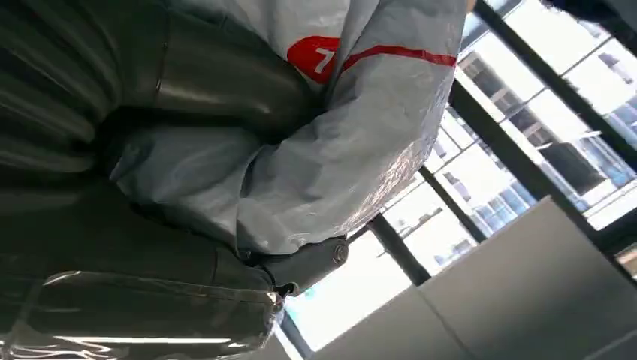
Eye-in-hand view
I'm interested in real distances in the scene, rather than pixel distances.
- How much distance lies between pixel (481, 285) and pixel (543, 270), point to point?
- roughly 42 centimeters
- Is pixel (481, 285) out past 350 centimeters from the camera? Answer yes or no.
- no
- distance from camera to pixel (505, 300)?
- roughly 217 centimeters
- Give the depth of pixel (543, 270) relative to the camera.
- roughly 217 centimeters
